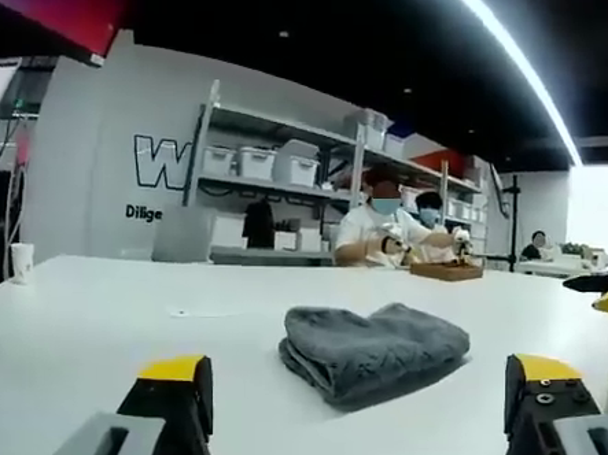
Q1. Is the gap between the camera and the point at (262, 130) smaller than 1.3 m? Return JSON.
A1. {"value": false}

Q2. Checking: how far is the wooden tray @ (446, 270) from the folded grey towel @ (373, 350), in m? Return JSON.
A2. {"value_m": 1.02}

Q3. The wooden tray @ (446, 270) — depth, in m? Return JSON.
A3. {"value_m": 1.16}

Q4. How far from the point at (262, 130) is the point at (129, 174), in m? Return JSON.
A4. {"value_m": 1.33}

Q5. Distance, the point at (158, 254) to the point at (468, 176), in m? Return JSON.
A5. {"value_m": 4.63}

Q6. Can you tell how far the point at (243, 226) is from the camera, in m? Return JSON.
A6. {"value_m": 2.53}

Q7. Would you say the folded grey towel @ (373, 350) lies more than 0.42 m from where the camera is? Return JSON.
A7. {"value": false}

